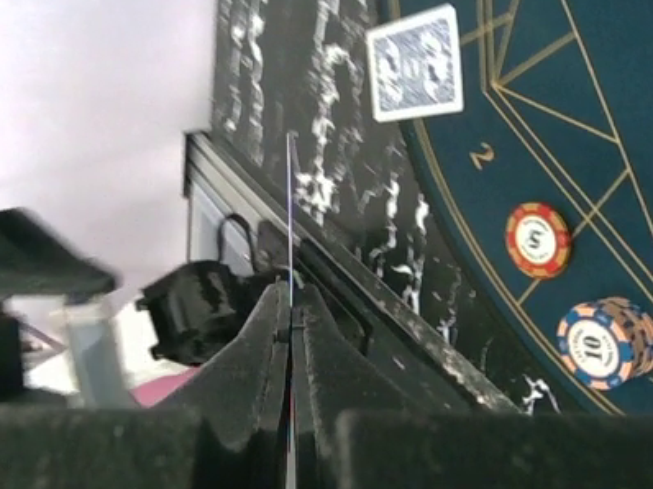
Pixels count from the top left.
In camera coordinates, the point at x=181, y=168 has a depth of 84 cm.
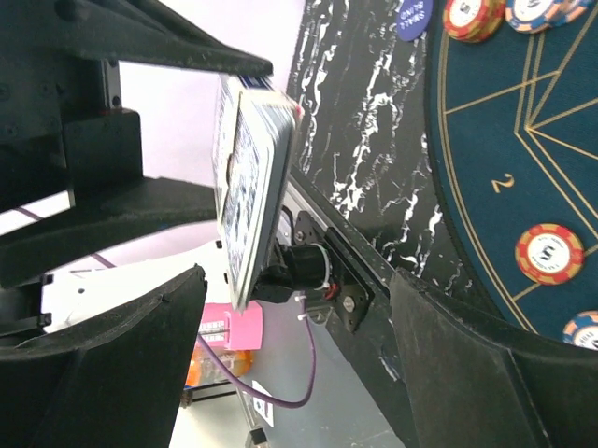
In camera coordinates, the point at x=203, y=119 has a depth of 64 cm.
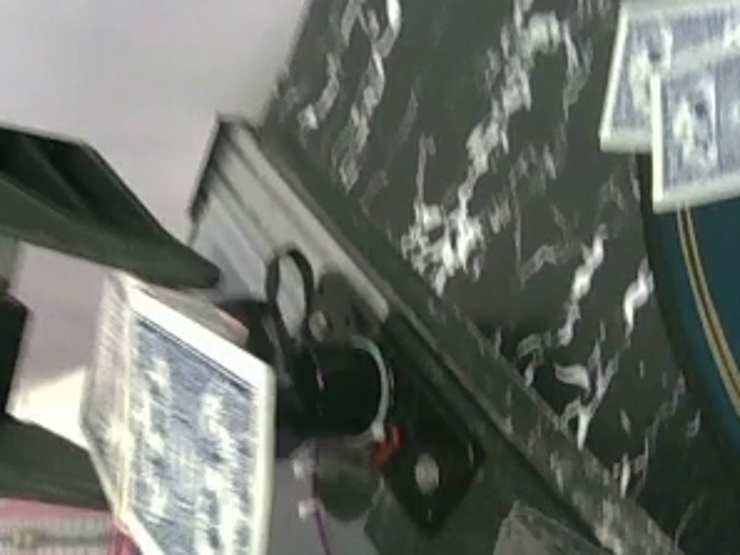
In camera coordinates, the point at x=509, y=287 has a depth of 54 cm.
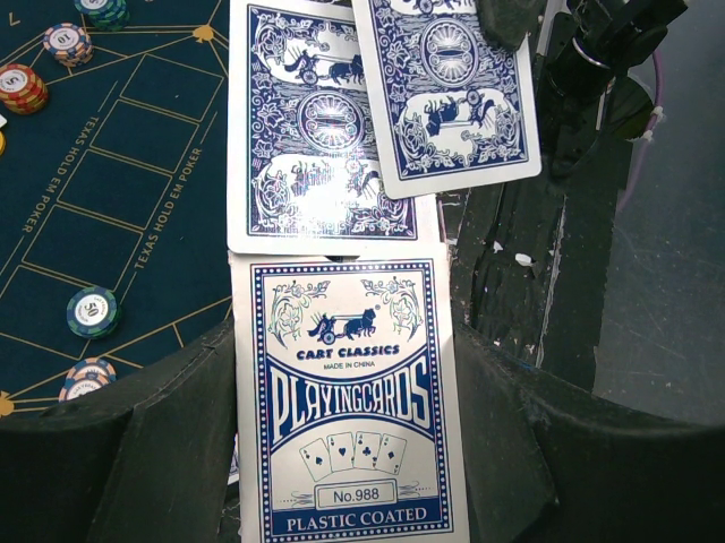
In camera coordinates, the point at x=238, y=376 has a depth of 12 cm.
